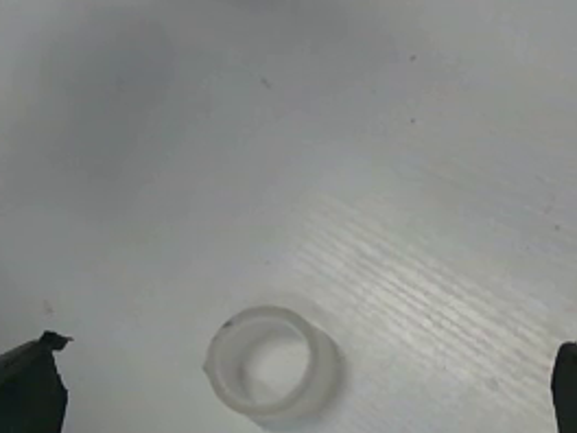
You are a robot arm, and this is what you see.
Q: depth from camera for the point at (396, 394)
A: 34.4 cm
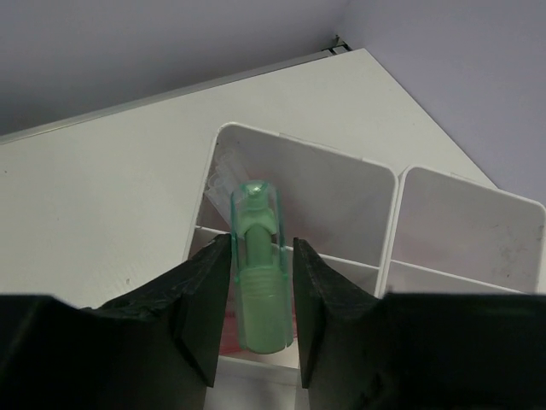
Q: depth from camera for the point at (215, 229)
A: 16.4 cm
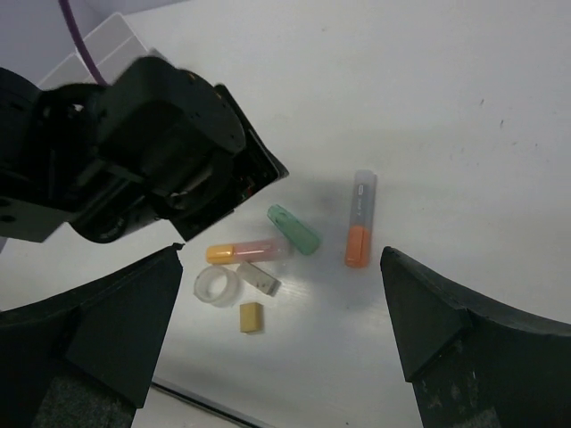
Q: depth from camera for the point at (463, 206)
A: 36.9 cm
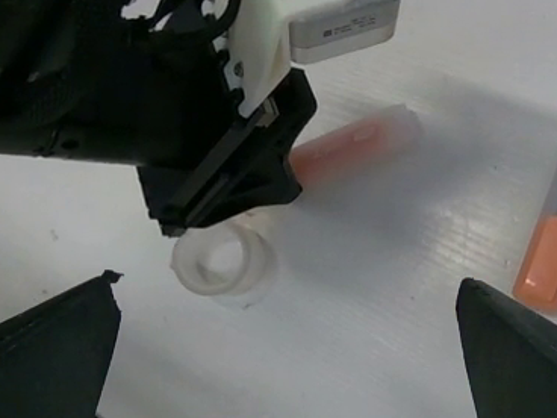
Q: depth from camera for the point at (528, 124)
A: 30.6 cm
